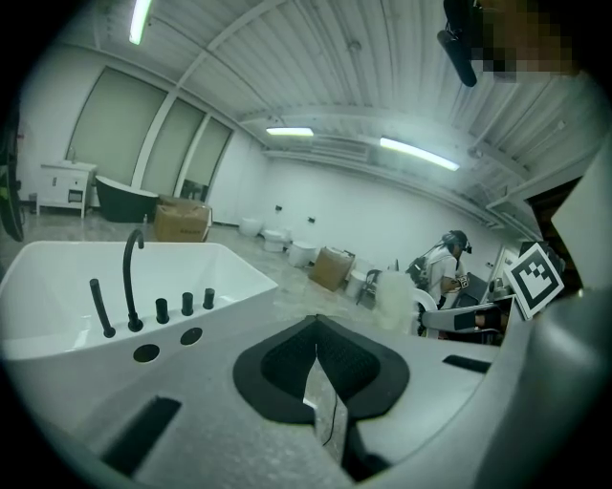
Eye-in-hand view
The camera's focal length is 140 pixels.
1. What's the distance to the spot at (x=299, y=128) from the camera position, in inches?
That's 89.7 in.
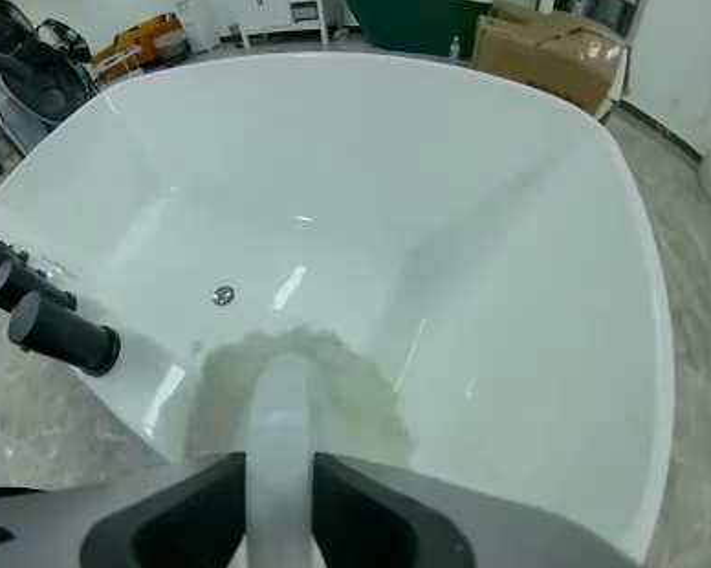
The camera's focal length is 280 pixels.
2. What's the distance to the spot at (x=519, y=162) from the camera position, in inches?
That's 21.2 in.
